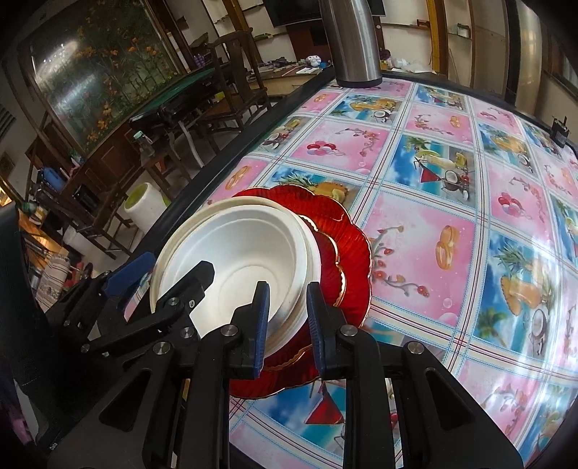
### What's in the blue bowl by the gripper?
The bowl there is white, and looks empty.

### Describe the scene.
A black gripper is at white bowls and red, gold-trimmed plates on a table with a fruit-patterned cloth. A steel cylindrical container stands at the far end of the table. Wooden chairs and other furniture fill the room behind.

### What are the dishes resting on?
They are on a table covered with a colourful fruit-patterned tablecloth.

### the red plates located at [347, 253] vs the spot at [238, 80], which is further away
The spot at [238, 80].

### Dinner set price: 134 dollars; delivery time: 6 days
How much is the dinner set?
134 dollars

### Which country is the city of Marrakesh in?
Marrakesh is in Morocco.

